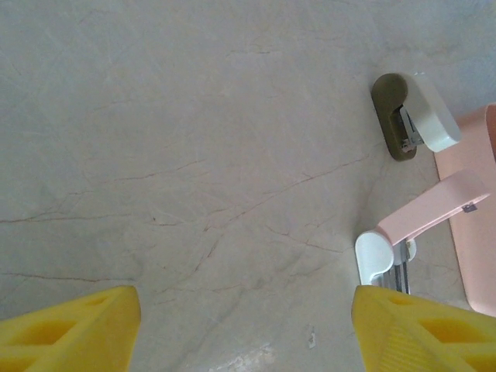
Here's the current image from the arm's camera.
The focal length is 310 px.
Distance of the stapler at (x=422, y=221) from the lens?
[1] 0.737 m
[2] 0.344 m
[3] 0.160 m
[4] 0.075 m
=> [3] 0.160 m
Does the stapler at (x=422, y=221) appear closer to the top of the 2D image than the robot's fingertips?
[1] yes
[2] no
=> [1] yes
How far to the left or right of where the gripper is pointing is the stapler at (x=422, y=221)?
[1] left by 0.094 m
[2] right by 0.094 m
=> [2] right by 0.094 m
